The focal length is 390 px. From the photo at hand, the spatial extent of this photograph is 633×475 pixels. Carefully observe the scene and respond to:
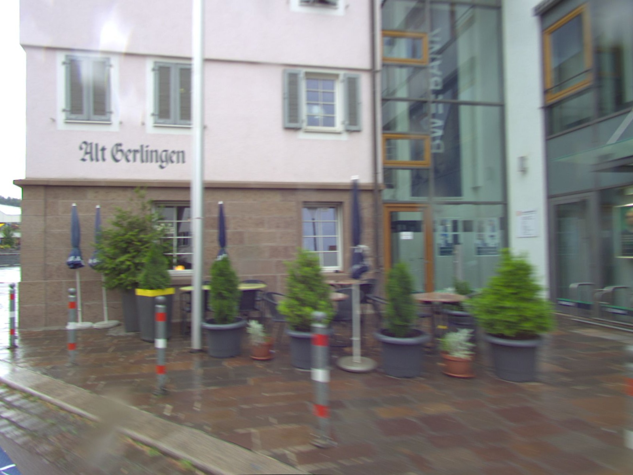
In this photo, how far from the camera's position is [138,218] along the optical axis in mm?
6363

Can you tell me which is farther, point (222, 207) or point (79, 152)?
point (79, 152)

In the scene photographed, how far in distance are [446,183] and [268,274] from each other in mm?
5671

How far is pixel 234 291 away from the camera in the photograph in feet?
24.3

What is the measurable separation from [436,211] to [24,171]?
8.30m

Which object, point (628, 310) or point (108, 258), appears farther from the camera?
point (628, 310)

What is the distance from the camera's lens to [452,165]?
1068 centimetres

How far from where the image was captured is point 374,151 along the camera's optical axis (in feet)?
27.9

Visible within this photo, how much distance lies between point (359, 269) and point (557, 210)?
590 cm

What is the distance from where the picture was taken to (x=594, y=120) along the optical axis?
743 centimetres

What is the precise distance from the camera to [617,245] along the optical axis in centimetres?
735

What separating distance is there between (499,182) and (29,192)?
988 centimetres

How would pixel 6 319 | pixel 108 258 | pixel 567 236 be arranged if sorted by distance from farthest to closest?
1. pixel 567 236
2. pixel 6 319
3. pixel 108 258

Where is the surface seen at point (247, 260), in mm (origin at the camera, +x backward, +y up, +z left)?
(-7693, -435, 1371)

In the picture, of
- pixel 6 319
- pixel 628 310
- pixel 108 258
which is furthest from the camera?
pixel 6 319

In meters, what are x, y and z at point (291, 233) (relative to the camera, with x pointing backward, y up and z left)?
(-7.93, 0.07, 0.51)

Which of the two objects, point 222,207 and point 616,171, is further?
point 616,171

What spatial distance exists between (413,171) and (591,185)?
12.7 ft

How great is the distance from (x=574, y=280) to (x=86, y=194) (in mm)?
9600

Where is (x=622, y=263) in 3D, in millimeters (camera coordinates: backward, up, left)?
(-7357, -452, -5356)

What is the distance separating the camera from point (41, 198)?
6.78 meters

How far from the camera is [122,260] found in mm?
6132

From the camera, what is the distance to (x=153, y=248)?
569cm
